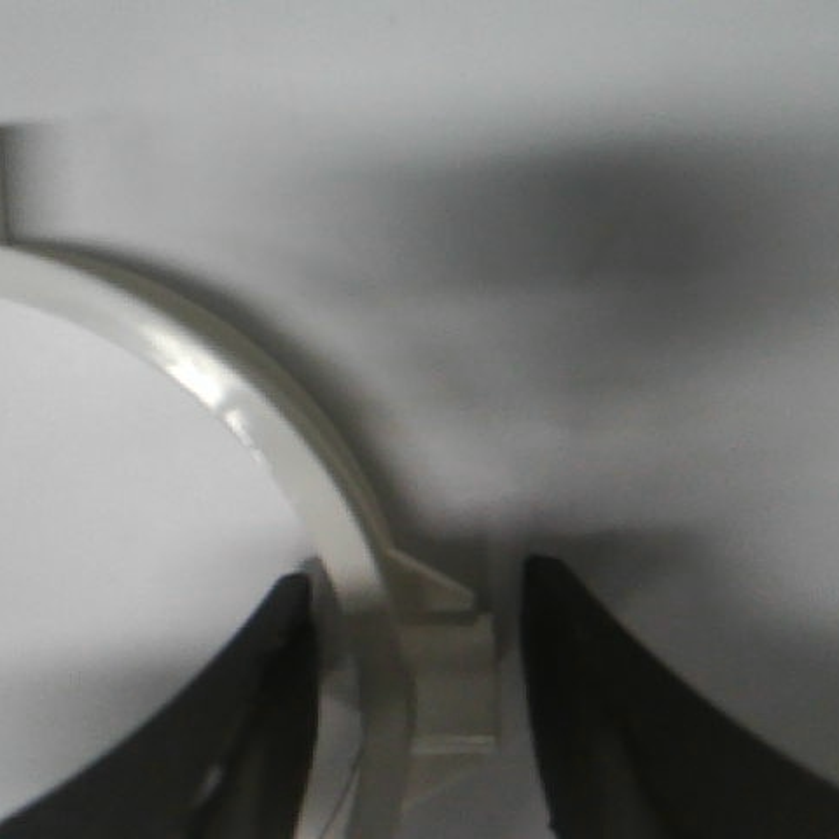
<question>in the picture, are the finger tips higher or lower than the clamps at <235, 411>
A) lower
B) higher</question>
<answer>A</answer>
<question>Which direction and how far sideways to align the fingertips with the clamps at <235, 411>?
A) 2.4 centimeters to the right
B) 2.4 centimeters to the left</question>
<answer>B</answer>
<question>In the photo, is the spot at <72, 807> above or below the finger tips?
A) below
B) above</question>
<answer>A</answer>
